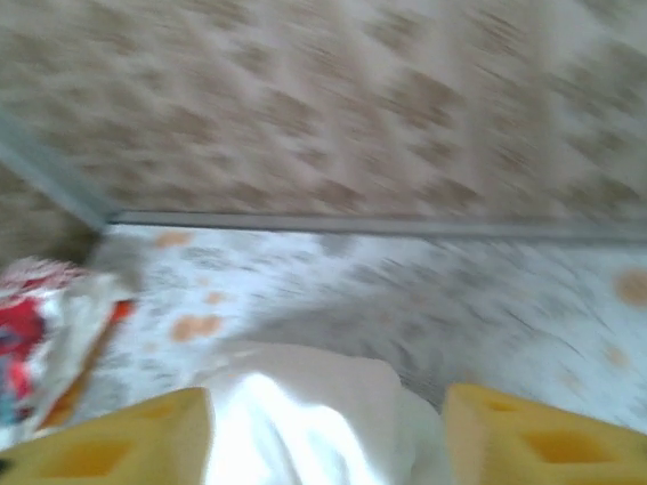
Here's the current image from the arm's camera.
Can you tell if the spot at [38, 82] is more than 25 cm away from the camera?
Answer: Yes
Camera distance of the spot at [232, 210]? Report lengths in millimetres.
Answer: 692 mm
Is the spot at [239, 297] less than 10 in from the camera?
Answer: No
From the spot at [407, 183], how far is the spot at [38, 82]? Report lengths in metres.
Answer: 0.477 m
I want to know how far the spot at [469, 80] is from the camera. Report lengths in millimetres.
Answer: 354 mm
